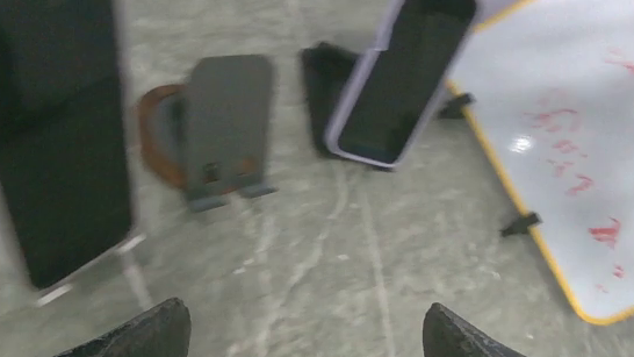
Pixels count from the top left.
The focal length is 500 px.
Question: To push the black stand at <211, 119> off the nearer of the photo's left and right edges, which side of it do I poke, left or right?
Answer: right

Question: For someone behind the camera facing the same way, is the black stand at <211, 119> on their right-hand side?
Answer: no

